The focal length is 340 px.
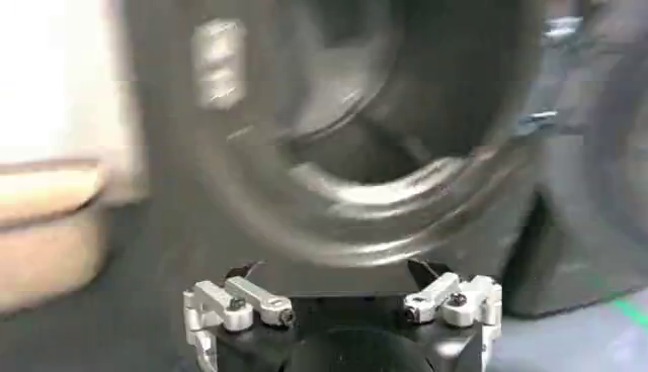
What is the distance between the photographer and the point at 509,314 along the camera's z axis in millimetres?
831

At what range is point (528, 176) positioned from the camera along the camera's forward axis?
0.649 metres

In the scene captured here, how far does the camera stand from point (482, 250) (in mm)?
698

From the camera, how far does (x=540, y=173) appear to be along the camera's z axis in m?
0.654

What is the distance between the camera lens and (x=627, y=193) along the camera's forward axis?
0.744 meters

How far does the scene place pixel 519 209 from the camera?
0.685 m

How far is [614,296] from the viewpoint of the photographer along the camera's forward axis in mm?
933

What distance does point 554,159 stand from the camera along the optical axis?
2.119ft

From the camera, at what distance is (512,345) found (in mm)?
765
